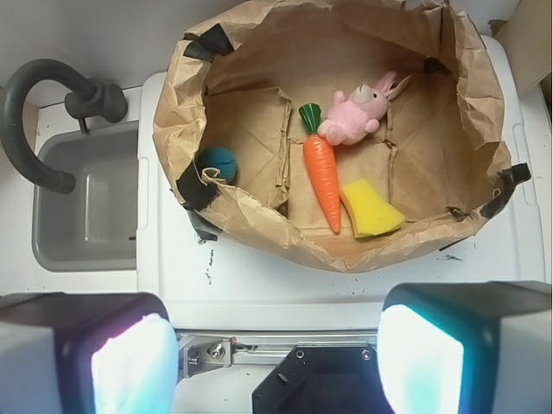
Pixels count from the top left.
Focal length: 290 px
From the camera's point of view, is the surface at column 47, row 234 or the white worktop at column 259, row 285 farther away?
Probably the surface at column 47, row 234.
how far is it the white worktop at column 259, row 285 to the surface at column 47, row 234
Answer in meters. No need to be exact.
Around 0.29 meters.
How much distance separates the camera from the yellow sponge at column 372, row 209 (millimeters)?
It's roughly 253 millimeters from the lens.
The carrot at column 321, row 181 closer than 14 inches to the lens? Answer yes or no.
yes
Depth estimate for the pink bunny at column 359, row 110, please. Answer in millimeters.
Estimated at 262 millimeters.
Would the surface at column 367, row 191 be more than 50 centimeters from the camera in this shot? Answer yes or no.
no
